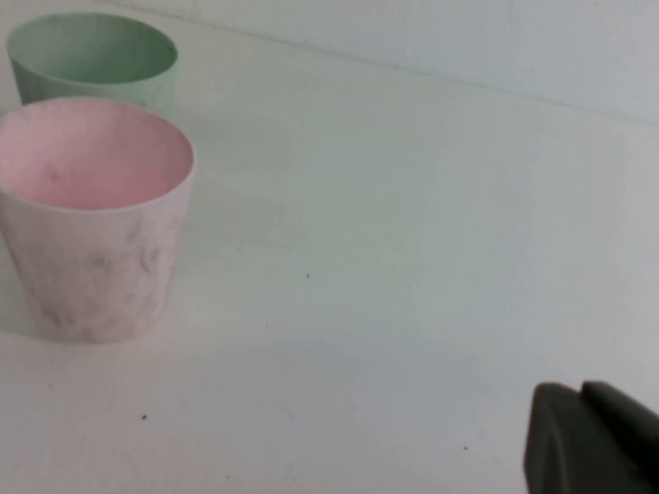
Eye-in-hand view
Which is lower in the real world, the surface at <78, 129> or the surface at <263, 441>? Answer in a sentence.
The surface at <263, 441> is lower.

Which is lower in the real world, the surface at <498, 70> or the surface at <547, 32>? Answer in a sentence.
It's the surface at <498, 70>.

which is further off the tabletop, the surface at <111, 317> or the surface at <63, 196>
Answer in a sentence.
It's the surface at <63, 196>.

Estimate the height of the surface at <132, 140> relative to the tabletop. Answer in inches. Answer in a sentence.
It's 2.8 in up.

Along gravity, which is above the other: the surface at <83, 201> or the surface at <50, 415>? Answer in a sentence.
The surface at <83, 201> is higher.

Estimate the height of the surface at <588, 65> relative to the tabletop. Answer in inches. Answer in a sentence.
It's 1.5 in up.

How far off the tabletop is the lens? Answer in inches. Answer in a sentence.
The camera is at 9.0 in.

